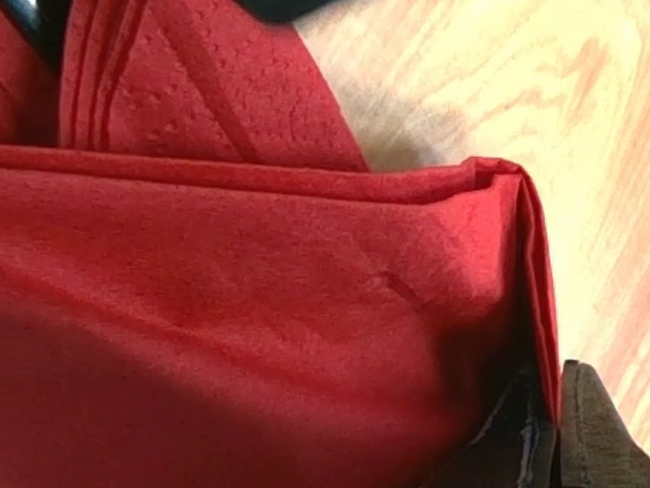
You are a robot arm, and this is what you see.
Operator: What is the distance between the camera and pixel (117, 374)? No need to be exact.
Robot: Around 10 cm.
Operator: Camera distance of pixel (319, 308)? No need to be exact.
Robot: Around 11 cm.
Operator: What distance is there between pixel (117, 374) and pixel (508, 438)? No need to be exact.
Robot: Around 4 cm.
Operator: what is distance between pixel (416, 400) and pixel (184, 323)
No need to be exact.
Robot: Around 3 cm.
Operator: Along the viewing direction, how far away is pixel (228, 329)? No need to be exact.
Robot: Around 10 cm.
